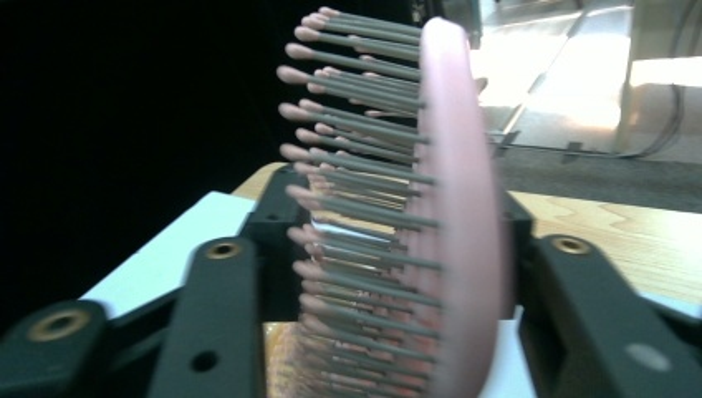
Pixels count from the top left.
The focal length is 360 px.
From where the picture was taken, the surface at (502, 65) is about 2.190 m away.
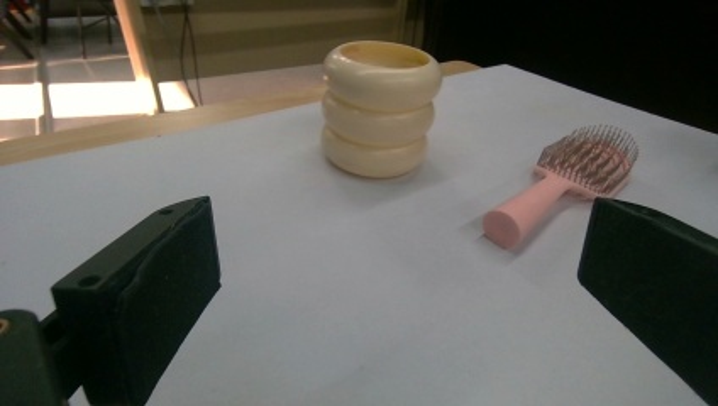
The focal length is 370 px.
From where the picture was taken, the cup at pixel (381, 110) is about 0.293 m away.
